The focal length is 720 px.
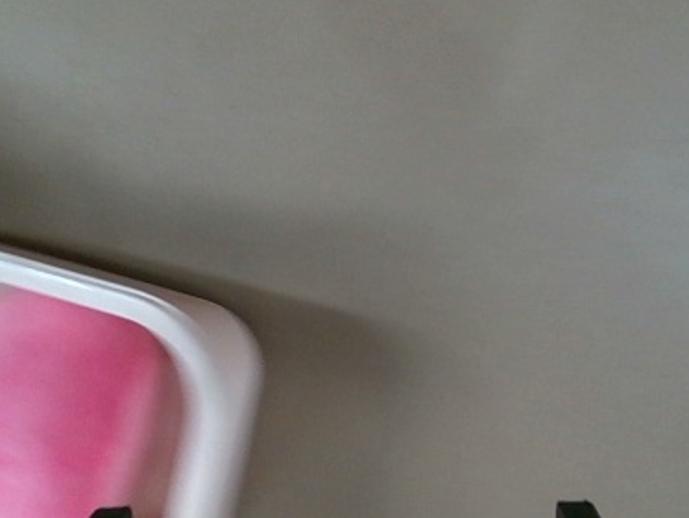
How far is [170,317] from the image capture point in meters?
0.357

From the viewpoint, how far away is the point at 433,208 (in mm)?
468

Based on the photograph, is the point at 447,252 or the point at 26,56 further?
the point at 26,56

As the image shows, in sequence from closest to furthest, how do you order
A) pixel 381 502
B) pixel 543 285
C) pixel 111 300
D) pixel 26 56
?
pixel 111 300
pixel 543 285
pixel 381 502
pixel 26 56

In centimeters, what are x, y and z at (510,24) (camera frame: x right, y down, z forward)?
(10.7, -15.0, 45.0)

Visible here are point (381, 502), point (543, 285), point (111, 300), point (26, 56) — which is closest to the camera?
point (111, 300)

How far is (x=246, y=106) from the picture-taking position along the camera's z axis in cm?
49.1

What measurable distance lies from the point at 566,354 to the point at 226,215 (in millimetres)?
246

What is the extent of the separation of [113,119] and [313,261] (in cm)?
17.4

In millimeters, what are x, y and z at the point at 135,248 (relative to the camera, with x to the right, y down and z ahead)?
(-146, -7, 515)

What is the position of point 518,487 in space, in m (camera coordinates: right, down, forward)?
(0.116, 0.152, 0.468)

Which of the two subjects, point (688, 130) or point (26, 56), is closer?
point (688, 130)

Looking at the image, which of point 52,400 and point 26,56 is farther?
point 26,56

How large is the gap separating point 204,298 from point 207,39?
178 mm

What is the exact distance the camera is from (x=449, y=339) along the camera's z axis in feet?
1.546

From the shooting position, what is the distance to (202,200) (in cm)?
50.2

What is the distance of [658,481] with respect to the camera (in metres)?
0.448

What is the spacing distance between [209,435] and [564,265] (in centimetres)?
24.3

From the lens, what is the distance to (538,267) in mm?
456

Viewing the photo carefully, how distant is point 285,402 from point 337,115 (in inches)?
7.82

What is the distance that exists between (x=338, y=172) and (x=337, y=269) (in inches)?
2.54

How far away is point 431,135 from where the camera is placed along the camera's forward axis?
0.465 meters

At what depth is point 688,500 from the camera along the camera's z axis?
0.445 metres
